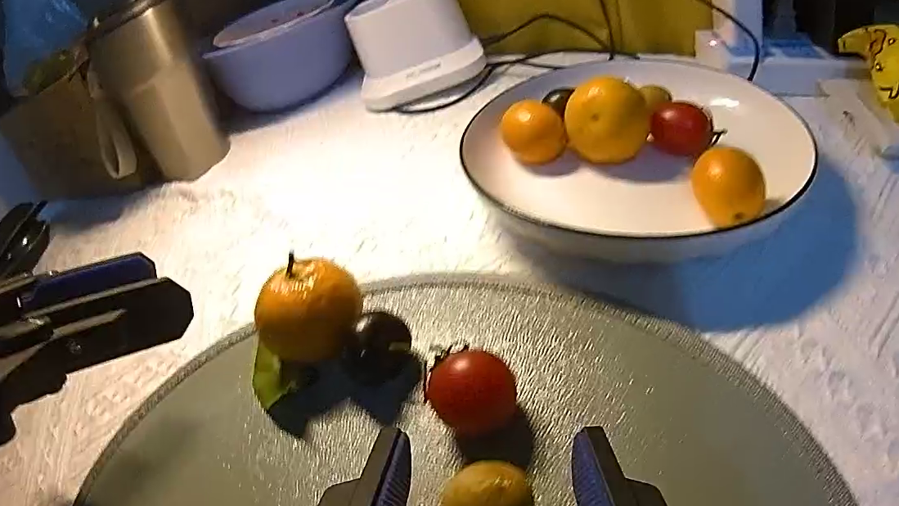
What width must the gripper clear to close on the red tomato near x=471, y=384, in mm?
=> roughly 26 mm
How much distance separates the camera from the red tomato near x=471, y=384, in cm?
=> Its depth is about 15.0 cm.
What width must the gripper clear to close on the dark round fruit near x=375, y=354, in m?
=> roughly 0.023 m
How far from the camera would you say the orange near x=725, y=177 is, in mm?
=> The depth is 186 mm.
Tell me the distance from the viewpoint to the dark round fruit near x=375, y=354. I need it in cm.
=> Roughly 17.2 cm.
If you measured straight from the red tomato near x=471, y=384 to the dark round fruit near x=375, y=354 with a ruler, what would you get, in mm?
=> My estimate is 41 mm.
